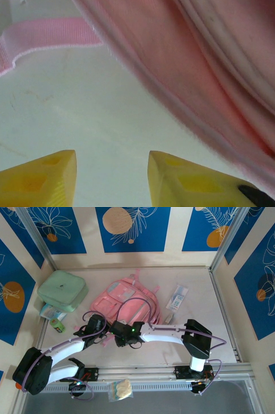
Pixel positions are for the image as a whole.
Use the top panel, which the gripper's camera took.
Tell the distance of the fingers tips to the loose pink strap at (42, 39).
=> It measures 10.0cm.
